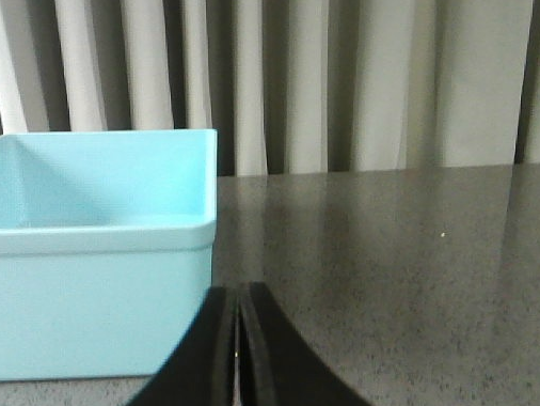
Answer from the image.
Checking: how far is the point at (4, 386) from my camera right now in centimeters? Use a full sentence. Looking through the camera, the point at (4, 386) is about 32.1 centimeters away.
Checking: how far is the point at (224, 295) from my camera right now in centimeters? Use a full sentence. Looking through the camera, the point at (224, 295) is about 10.9 centimeters away.
Checking: how far is the point at (331, 241) from my camera right now in centimeters? Use a full sentence. Looking through the camera, the point at (331, 241) is about 53.9 centimeters away.
